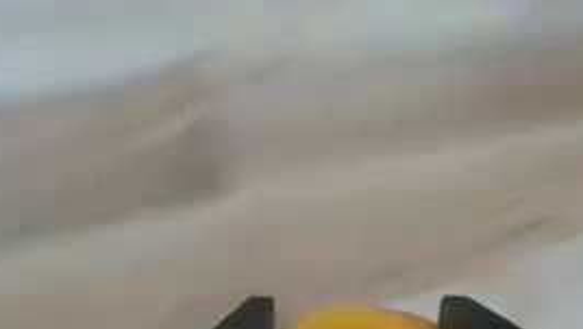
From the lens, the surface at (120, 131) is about 18.5 centimeters away.
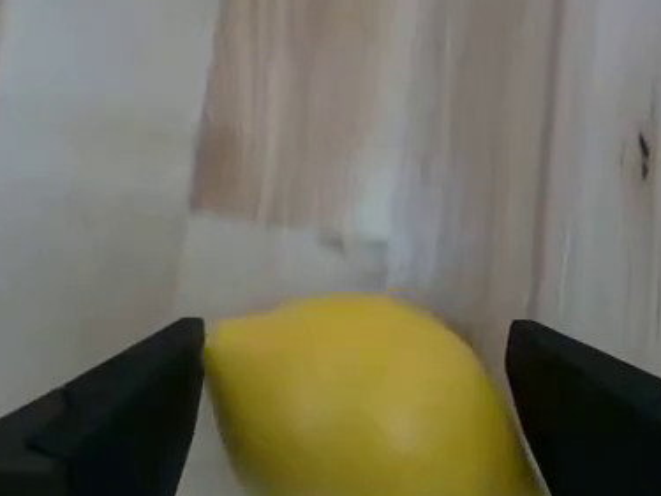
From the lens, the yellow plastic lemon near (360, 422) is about 8.9 centimeters away.
